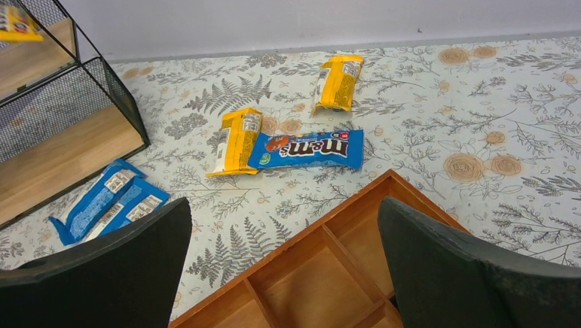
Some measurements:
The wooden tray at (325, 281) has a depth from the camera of 310 mm.
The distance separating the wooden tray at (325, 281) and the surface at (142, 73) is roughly 577 mm.
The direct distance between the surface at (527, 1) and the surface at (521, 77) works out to 124 mm.
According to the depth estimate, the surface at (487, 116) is 391 mm from the camera.
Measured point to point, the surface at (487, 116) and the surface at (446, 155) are 77 mm apart.
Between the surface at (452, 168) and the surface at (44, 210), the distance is 564 mm.
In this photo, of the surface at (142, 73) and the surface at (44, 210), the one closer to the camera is the surface at (44, 210).
